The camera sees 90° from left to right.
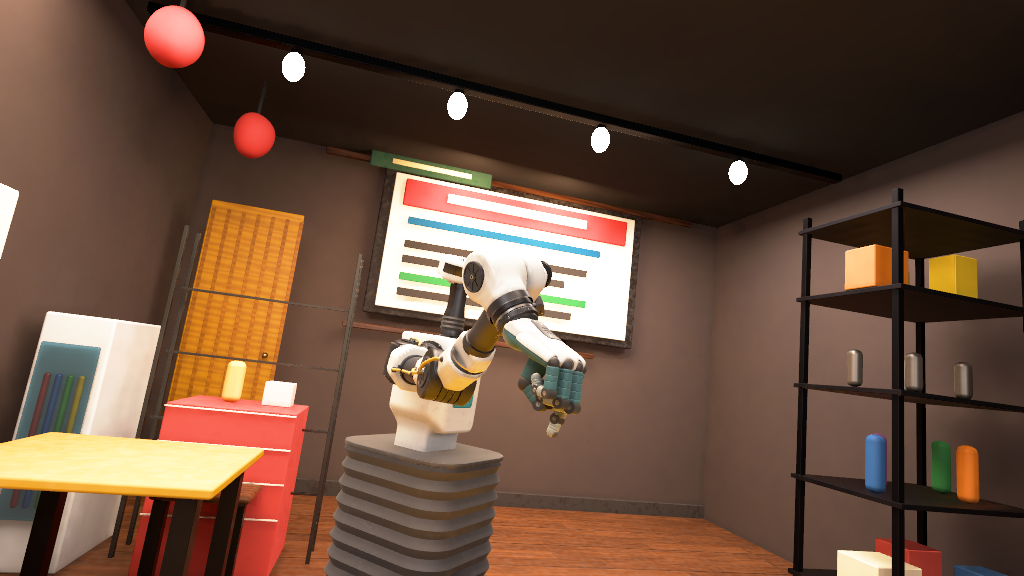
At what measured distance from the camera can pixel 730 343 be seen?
5.264 meters

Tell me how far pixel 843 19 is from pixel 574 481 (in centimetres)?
418.1

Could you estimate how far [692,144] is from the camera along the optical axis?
3.681 m

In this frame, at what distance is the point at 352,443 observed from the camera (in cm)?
133.5

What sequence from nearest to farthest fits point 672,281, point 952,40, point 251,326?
1. point 952,40
2. point 251,326
3. point 672,281

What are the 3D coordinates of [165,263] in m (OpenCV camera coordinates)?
(-2.776, -0.196, 4.116)

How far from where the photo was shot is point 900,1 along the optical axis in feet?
7.708

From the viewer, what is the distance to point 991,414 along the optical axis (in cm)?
295.2

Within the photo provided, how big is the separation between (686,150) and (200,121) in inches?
158.71

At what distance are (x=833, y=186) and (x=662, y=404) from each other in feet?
8.427

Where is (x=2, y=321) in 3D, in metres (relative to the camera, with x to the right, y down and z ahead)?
(-2.447, 0.161, 2.468)

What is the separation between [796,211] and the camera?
466.3 centimetres

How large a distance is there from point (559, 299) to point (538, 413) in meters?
1.131

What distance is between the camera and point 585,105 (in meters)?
3.561

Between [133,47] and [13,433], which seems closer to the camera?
[13,433]

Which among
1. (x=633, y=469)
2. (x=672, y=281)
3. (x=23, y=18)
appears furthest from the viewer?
(x=672, y=281)

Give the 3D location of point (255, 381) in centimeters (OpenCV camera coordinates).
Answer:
(-200.2, 73.0, 401.0)

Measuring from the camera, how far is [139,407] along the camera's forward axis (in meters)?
3.103

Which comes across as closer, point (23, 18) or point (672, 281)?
point (23, 18)

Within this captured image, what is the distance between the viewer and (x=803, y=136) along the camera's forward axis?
11.872ft

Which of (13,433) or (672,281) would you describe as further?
(672,281)

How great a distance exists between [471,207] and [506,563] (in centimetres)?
300.2

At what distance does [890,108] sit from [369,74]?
3340mm
